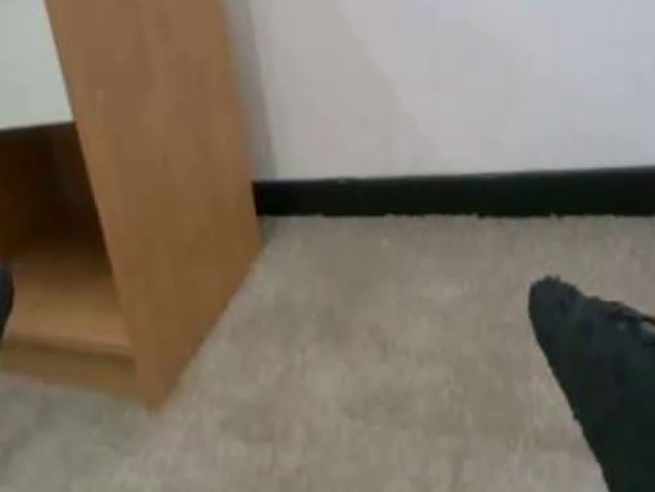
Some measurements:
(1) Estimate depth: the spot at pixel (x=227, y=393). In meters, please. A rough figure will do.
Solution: 0.73 m
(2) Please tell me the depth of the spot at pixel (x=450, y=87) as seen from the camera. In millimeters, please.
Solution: 879 mm
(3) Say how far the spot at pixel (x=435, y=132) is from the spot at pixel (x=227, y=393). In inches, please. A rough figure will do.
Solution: 16 in
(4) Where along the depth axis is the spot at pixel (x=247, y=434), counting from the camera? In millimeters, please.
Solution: 670 mm
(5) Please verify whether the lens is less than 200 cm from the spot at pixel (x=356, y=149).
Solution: Yes
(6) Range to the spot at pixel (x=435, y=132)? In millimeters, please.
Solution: 909 mm
